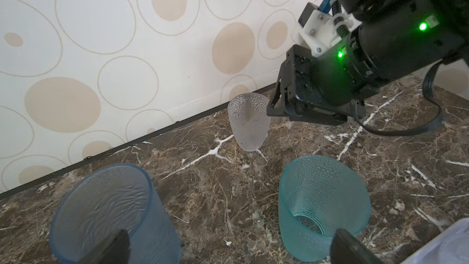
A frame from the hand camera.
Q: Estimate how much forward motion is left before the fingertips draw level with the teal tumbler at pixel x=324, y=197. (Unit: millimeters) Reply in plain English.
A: The along-axis distance from the fingertips to the teal tumbler at pixel x=324, y=197 works out to 118 mm.
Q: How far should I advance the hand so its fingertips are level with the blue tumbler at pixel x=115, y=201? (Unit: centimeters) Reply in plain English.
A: Along the gripper's pointing direction, the blue tumbler at pixel x=115, y=201 lies ahead of the fingertips by 9.8 cm.
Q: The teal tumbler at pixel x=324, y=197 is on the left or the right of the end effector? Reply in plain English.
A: Horizontally, the teal tumbler at pixel x=324, y=197 is offset from the gripper to the right.
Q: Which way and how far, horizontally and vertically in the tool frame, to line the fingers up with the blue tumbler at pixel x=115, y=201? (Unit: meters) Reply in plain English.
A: The alignment correction needed for the blue tumbler at pixel x=115, y=201 in the tool frame is 0.118 m left and 0.076 m down.
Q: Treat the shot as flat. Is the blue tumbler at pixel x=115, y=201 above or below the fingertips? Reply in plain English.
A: In the shot, the blue tumbler at pixel x=115, y=201 is above the fingertips.
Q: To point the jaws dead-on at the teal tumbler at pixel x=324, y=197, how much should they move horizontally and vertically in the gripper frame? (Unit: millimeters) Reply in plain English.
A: The in-plane displacement from the gripper axis to the teal tumbler at pixel x=324, y=197 amounts to 114 mm right and 94 mm down.
